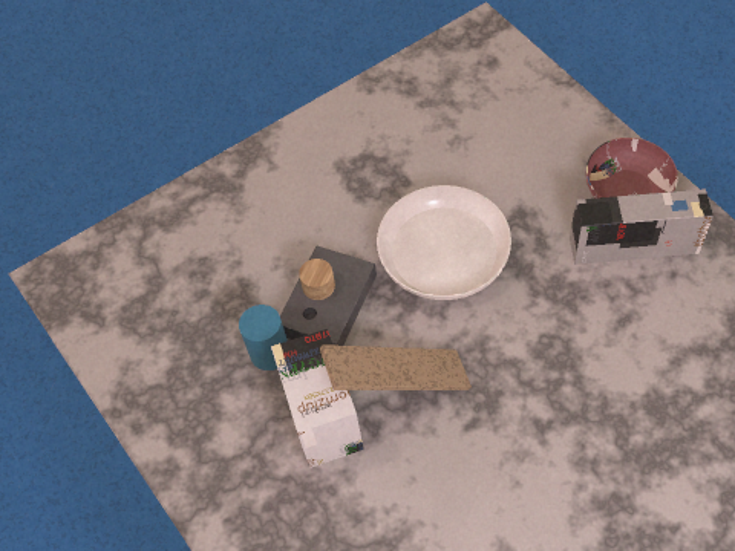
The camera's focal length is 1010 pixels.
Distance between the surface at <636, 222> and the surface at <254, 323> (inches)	14.2 in
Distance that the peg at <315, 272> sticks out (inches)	0.9 in
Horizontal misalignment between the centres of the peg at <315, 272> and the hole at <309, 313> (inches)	1.2 in
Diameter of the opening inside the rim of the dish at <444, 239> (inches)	5.0 in
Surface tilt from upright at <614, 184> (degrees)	89°
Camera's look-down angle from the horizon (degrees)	58°
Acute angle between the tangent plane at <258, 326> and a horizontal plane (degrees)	0°
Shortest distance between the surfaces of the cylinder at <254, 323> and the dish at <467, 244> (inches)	4.4 in
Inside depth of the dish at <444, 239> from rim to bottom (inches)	0.8 in
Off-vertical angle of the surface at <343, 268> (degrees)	90°
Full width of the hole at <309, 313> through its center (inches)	0.5 in
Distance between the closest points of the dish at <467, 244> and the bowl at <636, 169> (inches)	3.7 in
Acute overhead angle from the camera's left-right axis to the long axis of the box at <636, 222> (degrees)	3°
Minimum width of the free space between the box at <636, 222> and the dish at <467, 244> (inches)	2.4 in
